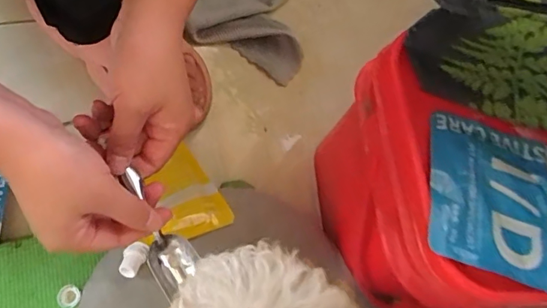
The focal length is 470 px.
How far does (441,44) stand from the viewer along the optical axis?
0.33 meters

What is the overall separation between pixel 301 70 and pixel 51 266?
0.36 meters

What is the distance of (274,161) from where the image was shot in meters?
0.53

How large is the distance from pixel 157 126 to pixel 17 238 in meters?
0.22

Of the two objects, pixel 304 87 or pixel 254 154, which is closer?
pixel 254 154

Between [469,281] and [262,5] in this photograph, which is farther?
[262,5]

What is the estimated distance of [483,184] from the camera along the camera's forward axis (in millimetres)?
346

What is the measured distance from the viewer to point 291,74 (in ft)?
1.88

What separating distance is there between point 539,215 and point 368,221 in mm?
111

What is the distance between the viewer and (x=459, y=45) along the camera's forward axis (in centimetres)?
31.7

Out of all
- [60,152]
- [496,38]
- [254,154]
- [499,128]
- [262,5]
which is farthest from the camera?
[262,5]

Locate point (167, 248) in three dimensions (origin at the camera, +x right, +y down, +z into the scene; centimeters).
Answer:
(-7.6, 6.6, 33.2)

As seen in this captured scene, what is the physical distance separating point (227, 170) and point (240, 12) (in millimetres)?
203

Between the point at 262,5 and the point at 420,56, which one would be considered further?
the point at 262,5

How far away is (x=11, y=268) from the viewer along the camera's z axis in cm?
41.6

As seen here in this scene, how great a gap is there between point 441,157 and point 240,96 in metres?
0.27

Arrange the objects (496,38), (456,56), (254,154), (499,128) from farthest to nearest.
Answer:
(254,154) → (499,128) → (456,56) → (496,38)

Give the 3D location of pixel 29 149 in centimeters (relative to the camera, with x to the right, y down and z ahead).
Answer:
(-14.1, -0.2, 25.6)

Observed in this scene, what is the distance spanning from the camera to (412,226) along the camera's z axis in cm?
33.9

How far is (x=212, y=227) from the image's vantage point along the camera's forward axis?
1.407 ft

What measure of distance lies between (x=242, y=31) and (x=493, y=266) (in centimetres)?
37.2

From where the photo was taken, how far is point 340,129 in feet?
1.51

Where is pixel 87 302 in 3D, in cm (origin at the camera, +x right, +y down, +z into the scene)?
(-16.1, 12.7, 40.0)
